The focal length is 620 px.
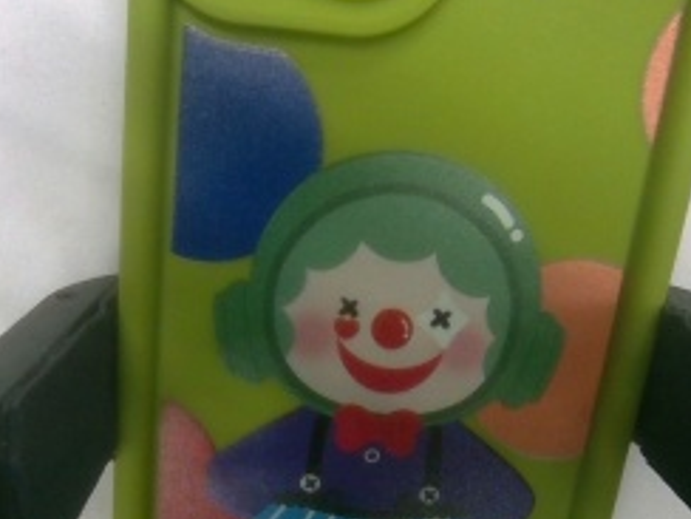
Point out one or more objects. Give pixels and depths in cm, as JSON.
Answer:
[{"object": "green phone case", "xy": [426, 109], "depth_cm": 7.5}]

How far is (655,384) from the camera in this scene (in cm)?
8.3

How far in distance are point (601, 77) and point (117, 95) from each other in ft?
0.23

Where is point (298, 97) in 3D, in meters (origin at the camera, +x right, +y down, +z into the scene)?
(-0.006, -0.019, 0.074)

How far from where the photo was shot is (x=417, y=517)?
0.09 m

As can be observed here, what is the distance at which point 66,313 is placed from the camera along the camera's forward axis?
0.246 feet

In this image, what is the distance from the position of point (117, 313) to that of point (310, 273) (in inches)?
1.04

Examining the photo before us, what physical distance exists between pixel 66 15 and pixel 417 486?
3.37 inches

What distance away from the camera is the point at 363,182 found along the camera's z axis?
0.08 metres

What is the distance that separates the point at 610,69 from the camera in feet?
0.25

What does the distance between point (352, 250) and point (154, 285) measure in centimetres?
2.6

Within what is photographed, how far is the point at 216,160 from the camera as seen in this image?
7.5 cm

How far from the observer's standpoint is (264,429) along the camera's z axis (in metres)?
0.08

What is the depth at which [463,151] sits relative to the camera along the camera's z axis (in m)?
0.08

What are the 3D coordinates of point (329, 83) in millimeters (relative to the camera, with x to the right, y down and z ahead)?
(-2, -21, 74)
